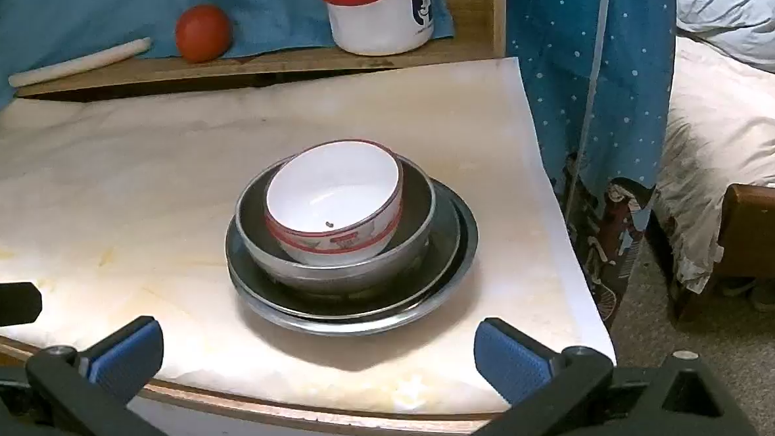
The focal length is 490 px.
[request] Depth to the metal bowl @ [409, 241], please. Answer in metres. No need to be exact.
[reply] about 0.25 m
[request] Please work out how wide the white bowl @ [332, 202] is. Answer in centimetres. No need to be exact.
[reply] about 8 cm
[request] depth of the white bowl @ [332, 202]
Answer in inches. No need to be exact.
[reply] about 11 in
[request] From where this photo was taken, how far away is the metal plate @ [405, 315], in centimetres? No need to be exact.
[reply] about 25 cm
